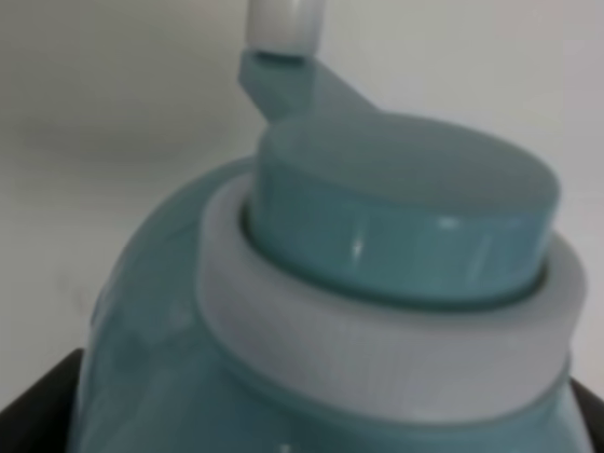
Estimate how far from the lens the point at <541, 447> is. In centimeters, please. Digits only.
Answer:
10.3
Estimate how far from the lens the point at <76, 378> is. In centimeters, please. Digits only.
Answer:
10.2
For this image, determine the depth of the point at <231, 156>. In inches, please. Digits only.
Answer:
8.9
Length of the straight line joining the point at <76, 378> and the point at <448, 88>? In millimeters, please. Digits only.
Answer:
163
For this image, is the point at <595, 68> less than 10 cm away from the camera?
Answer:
no
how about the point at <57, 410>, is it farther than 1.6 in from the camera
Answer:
yes
